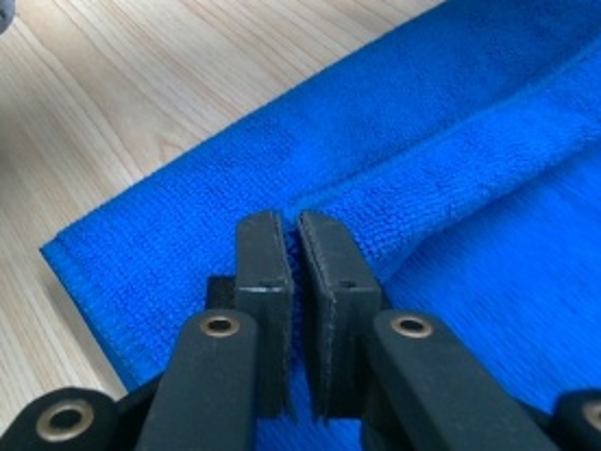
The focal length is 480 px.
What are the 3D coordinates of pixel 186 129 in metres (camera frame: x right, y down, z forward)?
(-0.045, -0.038, 0.181)

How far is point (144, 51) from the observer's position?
205 millimetres

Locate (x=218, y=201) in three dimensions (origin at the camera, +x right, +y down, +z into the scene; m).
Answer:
(-0.024, -0.007, 0.137)

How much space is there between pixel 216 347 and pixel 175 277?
54 mm

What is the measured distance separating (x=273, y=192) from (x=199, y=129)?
0.056 metres

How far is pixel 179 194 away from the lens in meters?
0.137

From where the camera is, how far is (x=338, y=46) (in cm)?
21.3

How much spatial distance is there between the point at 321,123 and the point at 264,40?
0.218ft

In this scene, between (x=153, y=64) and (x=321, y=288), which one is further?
(x=153, y=64)

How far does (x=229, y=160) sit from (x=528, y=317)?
0.097 meters

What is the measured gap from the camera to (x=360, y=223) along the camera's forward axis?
114mm

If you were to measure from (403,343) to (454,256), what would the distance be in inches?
3.47

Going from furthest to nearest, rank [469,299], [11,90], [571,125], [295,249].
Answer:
[11,90], [571,125], [469,299], [295,249]

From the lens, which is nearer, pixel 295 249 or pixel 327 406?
pixel 327 406

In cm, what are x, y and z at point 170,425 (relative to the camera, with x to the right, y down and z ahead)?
(-1.4, 2.2, 5.1)

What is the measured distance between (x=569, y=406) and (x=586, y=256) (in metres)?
0.107

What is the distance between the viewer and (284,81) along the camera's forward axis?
199 millimetres

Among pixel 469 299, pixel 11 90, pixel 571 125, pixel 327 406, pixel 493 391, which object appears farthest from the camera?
pixel 11 90

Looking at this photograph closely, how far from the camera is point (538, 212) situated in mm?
166

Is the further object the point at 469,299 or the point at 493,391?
the point at 469,299

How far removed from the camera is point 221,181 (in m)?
0.144

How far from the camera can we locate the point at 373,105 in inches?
7.08

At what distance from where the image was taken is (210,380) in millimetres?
58
